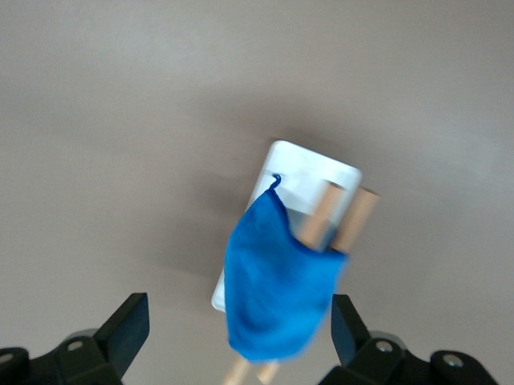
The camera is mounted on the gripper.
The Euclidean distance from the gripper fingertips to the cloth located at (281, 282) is 4 in.
